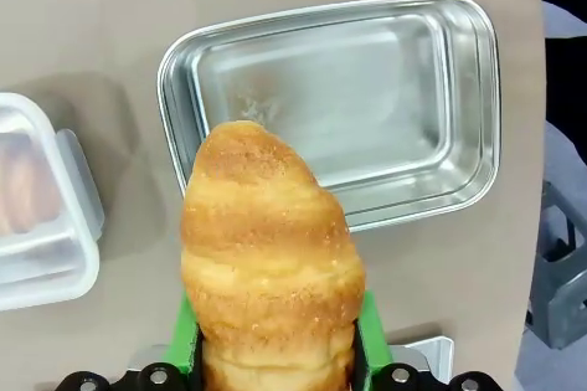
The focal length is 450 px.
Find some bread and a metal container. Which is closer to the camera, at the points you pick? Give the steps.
Bread: pixel (271, 263), depth ≈ 11.2 cm
Metal container: pixel (379, 88), depth ≈ 28.1 cm
Comparison: 11.2 < 28.1
Closer to the camera: bread
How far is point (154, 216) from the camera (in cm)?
30.7
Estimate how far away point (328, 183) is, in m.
0.300
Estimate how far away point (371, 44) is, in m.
0.267
